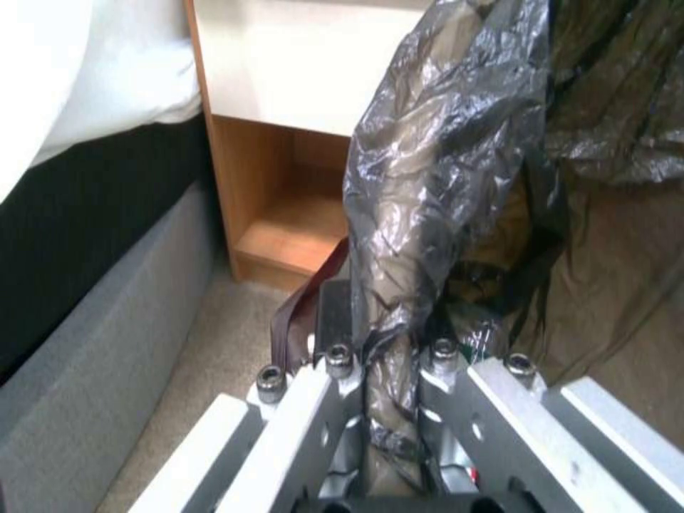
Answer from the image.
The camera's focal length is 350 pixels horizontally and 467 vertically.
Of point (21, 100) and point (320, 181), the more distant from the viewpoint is point (320, 181).
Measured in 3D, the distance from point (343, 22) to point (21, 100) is thirty-two centimetres.
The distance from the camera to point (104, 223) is forty centimetres.
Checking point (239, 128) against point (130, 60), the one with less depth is point (130, 60).
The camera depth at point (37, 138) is twenty-four centimetres.
